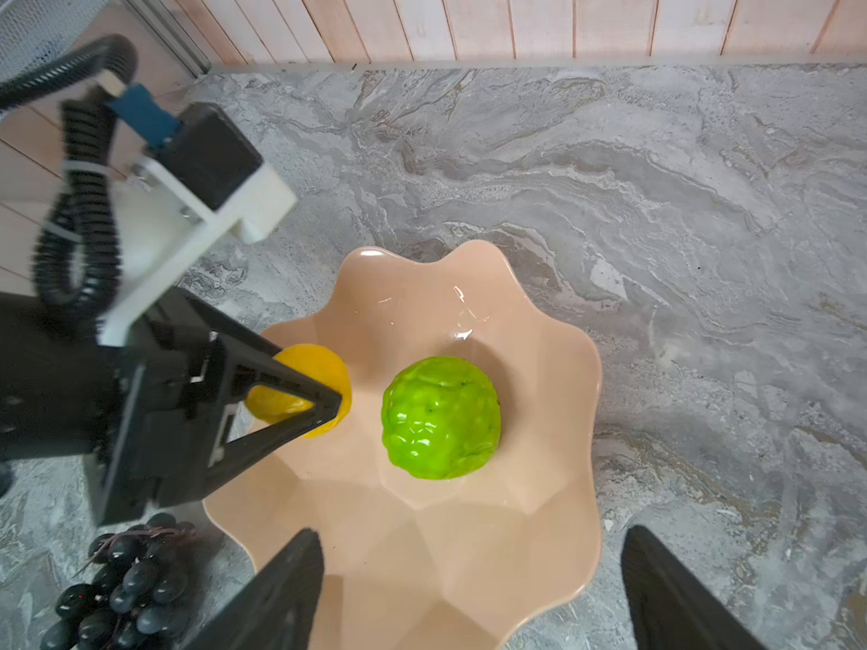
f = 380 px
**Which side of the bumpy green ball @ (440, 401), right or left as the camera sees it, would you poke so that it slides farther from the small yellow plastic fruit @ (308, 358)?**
left

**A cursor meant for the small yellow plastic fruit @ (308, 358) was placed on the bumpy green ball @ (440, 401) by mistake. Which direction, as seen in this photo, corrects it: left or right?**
left

